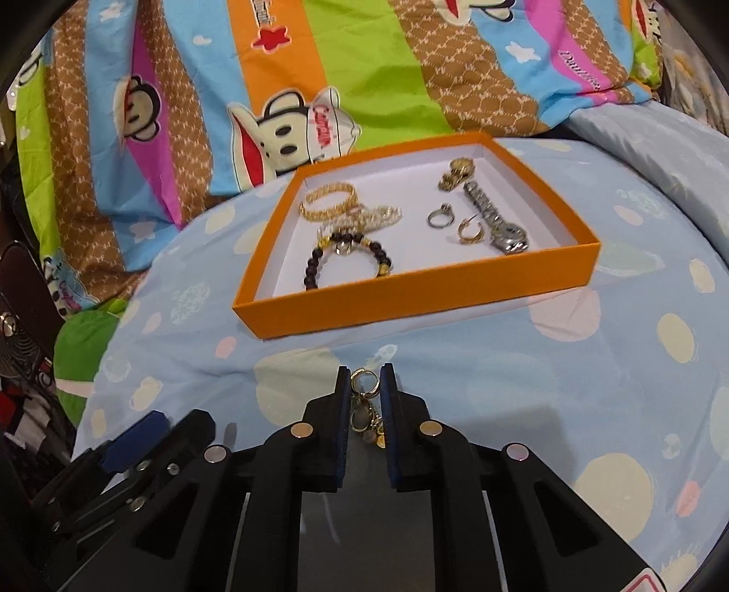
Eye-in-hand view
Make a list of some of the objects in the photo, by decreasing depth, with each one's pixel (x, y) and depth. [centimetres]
1. gold bracelet: [351, 201]; 24.9 cm
2. silver ring: [446, 209]; 20.2 cm
3. dark beaded bracelet: [384, 262]; 17.6 cm
4. orange box: [433, 273]; 12.7 cm

